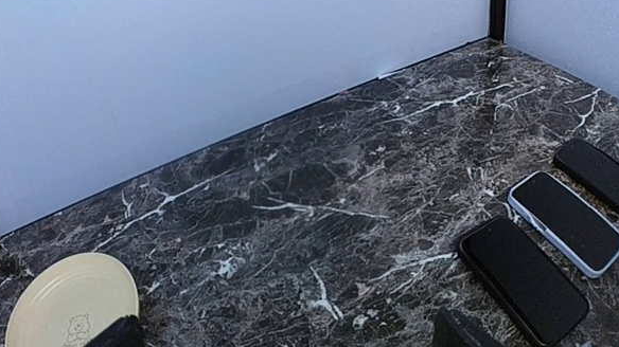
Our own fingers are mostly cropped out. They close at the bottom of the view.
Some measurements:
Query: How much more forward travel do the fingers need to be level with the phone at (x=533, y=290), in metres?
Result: The phone at (x=533, y=290): 0.128 metres.
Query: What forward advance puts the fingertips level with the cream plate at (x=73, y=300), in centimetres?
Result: 19.9 centimetres from the fingertips.
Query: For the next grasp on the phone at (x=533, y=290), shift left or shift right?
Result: Right!
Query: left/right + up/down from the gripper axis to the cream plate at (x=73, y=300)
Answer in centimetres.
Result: Move the gripper 26.0 centimetres to the left and 23.9 centimetres down.
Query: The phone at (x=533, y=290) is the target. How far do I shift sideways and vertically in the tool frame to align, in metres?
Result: To line the gripper up with the phone at (x=533, y=290) in its own frame, it should move 0.235 metres to the right and 0.146 metres down.
